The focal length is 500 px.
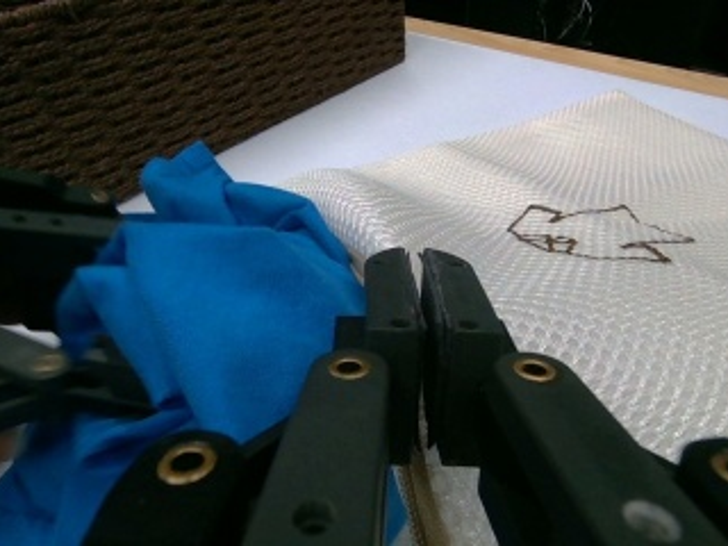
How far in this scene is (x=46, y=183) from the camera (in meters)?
0.167

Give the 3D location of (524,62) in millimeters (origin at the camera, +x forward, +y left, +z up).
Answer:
(432, -141, 185)

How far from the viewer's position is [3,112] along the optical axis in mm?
267

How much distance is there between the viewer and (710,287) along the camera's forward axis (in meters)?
0.201

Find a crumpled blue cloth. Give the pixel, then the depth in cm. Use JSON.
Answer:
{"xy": [219, 283], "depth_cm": 12.5}

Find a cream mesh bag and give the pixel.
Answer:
(592, 317)

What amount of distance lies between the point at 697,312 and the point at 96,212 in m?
0.224

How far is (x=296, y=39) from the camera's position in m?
0.370

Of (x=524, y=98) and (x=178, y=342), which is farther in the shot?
(x=524, y=98)

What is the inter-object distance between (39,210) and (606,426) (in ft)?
0.592

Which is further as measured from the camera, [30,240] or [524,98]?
[524,98]

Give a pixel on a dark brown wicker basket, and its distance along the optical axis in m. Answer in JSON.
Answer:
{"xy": [171, 69], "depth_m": 0.316}

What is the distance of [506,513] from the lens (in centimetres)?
7.0

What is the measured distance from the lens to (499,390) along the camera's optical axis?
0.069 meters

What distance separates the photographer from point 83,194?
0.172m

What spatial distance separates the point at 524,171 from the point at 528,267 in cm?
10.2

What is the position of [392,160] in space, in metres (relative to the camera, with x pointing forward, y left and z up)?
(0.309, -0.018, 0.070)

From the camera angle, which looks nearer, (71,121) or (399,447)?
(399,447)

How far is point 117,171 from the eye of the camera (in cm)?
32.2

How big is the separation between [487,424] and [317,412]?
0.093 feet
